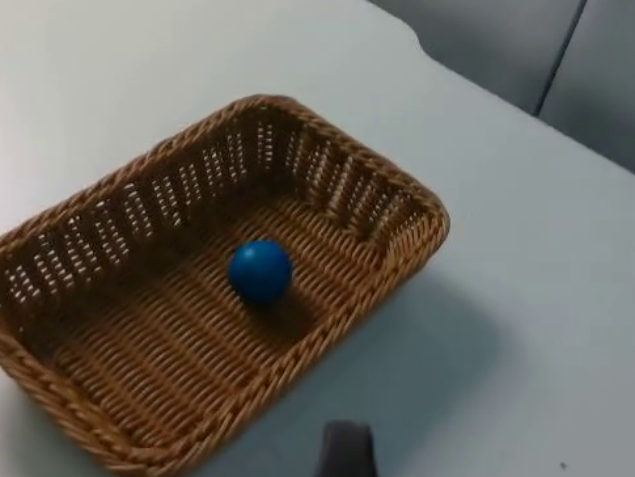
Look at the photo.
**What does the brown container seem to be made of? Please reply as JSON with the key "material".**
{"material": "wicker or a wicker-like woven material"}

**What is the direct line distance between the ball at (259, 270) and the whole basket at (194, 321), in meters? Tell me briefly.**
Roughly 0.06 m.

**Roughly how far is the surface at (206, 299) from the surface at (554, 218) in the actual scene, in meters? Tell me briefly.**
roughly 0.31 m

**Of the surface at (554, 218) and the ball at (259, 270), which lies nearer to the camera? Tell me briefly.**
The ball at (259, 270) sits closer.

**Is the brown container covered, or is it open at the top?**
It is open at the top.

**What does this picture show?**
A brown woven basket with a single blue ball in it sits on a pale surface, with grey panels in the top right corner.

